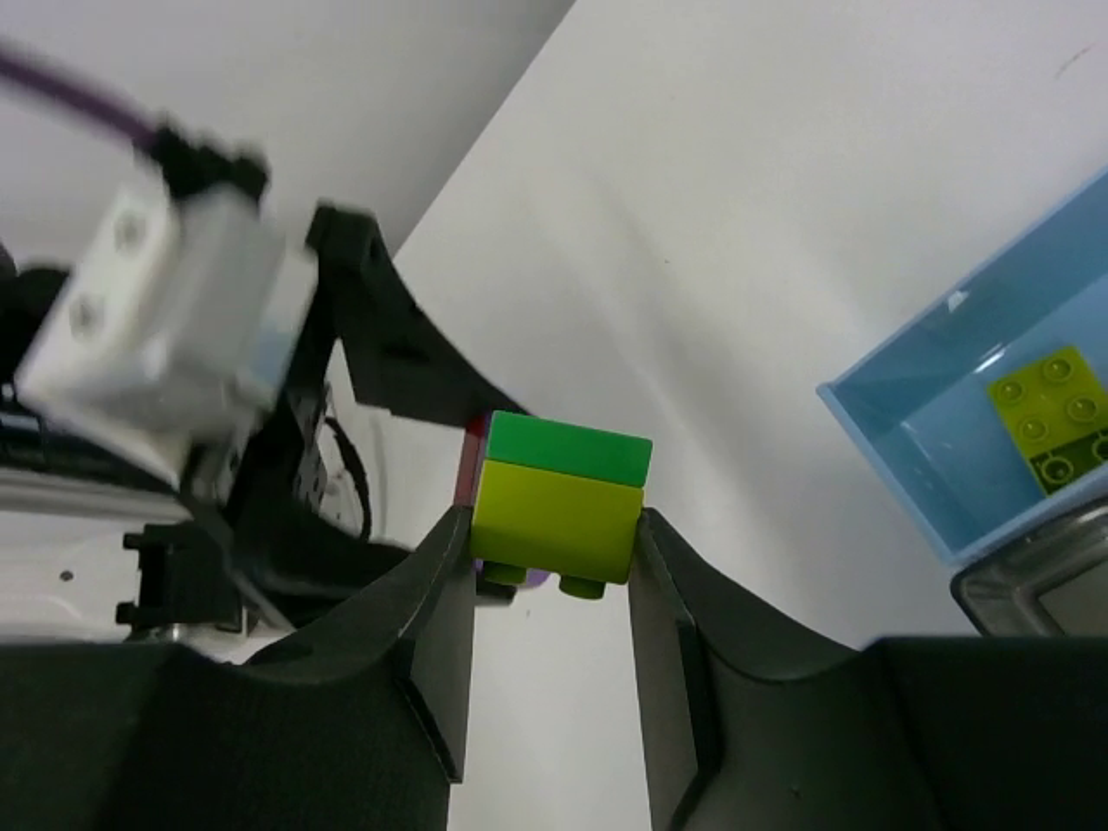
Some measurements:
The blue bin at pixel <913, 407> stays put; if you carried the yellow-green brick at pixel <547, 520> there, would you move it right or left across the image?
Options: right | left

right

The blue bin at pixel <913, 407> stays where it is. Does the dark green brick at pixel <521, 440> need to be moved left or right to reach it?
Options: left | right

right

If the yellow-green brick at pixel <547, 520> were pushed to the blue bin at pixel <913, 407>, would it move closer to the viewer or farther from the viewer?
Options: closer | farther

farther

In camera depth, does carrying the blue bin at pixel <913, 407> to the dark green brick at pixel <521, 440> take it farther from the lens or closer to the lens?
Options: closer | farther

closer

